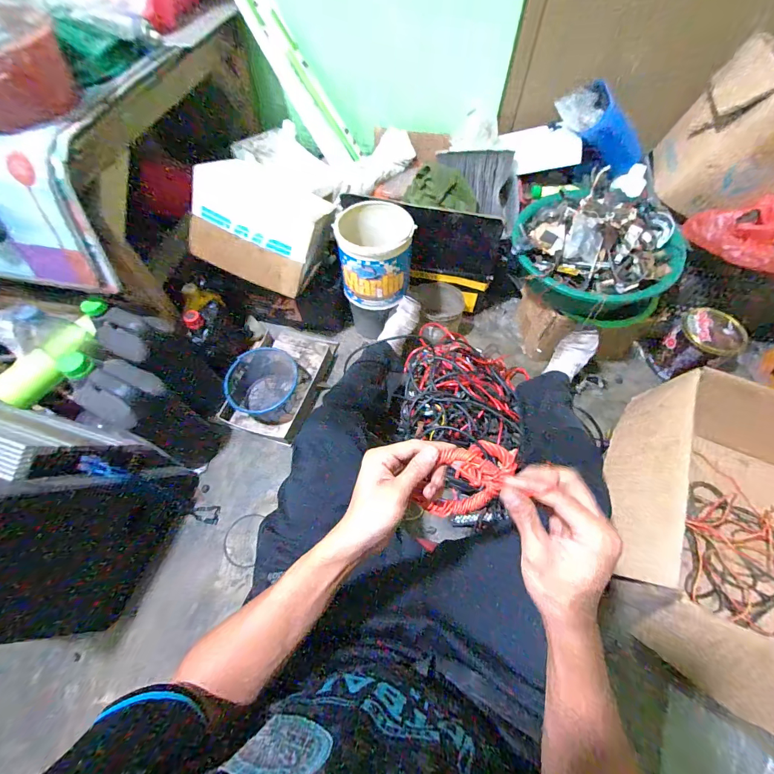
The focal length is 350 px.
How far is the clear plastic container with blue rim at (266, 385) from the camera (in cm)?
96.7
